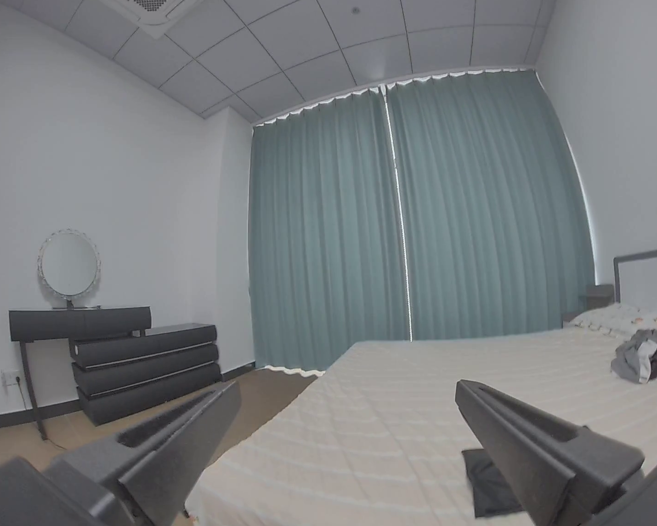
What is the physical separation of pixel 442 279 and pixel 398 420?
148.0 cm

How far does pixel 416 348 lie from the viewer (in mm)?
1348

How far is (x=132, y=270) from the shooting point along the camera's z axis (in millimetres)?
1708

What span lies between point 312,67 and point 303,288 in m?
2.160

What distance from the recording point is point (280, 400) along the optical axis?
163.8cm

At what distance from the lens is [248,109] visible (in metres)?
2.474

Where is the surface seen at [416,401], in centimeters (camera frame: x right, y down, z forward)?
(28.2, 45.5, 68.1)

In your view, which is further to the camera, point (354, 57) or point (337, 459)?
point (354, 57)

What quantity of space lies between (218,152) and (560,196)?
3.297 metres

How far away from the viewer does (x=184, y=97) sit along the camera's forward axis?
2056mm

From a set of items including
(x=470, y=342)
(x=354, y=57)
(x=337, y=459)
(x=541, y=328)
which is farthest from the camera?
(x=354, y=57)

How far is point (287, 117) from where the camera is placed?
2594mm

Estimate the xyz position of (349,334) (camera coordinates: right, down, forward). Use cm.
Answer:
(18.7, 64.2, 208.5)

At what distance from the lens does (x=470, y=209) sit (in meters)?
1.773

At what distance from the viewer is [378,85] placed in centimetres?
215.6

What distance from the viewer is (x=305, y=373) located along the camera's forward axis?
2217mm

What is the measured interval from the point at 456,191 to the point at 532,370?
1555 mm

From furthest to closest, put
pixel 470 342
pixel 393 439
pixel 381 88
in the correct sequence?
pixel 381 88 → pixel 470 342 → pixel 393 439

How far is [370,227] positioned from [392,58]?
1.663 m

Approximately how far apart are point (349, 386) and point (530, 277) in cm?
173.1

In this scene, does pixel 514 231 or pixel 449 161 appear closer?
pixel 514 231

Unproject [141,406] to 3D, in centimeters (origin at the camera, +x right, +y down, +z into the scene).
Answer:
(-134.8, 99.9, 128.7)

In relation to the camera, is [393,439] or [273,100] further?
[273,100]
